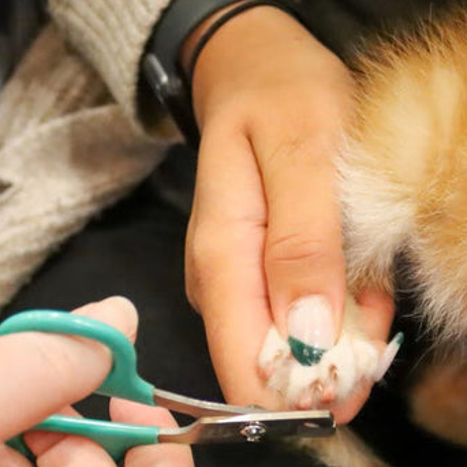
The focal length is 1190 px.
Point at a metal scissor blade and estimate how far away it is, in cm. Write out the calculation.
Position in the image: (253, 428)
Endpoints: (159, 436), (335, 421)
Size in pixels = √((335 - 159)² + (436 - 421)²) = 177 px
True size ≈ 4.3 cm
Distance = focal length · true size / size in pixels = 1190 · 4.3 / 177 = 28.9 cm
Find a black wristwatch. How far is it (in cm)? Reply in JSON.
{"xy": [190, 17], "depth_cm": 38.5}
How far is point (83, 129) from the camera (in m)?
0.42
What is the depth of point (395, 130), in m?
0.32
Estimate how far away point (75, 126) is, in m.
0.42
